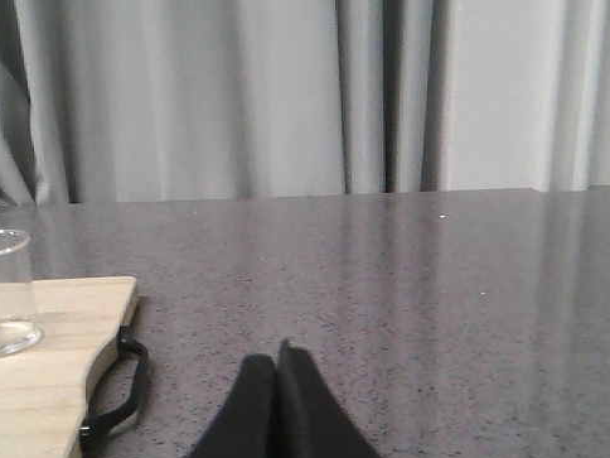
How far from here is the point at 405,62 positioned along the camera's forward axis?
0.75m

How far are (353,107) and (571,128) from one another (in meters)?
0.27

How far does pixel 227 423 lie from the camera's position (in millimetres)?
86

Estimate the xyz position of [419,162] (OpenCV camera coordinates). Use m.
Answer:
(0.145, -0.085, 0.793)

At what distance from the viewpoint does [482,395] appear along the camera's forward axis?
0.34 metres

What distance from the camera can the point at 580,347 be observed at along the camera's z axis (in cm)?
38.7

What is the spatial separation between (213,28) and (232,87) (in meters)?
0.07

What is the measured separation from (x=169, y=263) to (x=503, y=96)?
46.3 centimetres

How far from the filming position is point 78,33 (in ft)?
2.37

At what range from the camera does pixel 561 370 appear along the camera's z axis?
1.181ft

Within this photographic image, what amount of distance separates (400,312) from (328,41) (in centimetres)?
39.8

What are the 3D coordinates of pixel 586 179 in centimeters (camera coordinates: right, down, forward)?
(35.0, -6.1, 78.9)

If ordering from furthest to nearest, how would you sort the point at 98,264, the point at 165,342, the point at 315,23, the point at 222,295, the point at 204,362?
the point at 315,23 → the point at 98,264 → the point at 222,295 → the point at 165,342 → the point at 204,362

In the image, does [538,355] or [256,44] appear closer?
[538,355]

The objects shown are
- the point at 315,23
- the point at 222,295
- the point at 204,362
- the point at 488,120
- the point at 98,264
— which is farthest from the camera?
the point at 488,120

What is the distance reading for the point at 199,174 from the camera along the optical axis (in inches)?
30.10

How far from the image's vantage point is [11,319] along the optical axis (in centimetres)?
35.4

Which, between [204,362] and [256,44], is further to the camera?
[256,44]

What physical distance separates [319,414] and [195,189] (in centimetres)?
69.9

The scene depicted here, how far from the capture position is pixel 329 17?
0.71 m

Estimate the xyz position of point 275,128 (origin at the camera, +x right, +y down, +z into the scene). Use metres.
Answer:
(-0.037, -0.124, 0.757)

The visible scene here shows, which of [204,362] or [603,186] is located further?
[603,186]

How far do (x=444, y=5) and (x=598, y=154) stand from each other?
27.3 cm
